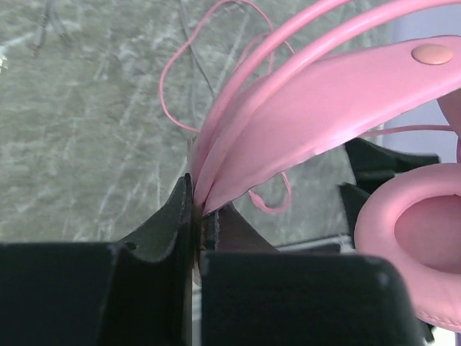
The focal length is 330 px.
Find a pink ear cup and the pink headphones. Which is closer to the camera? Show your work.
Pink ear cup: at (424, 221), depth ≈ 19.3 cm
Pink headphones: at (324, 99), depth ≈ 10.6 cm
Depths: 10.6 < 19.3
Answer: pink headphones
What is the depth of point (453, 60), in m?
0.10
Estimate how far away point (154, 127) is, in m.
0.45
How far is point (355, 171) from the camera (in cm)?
42.2
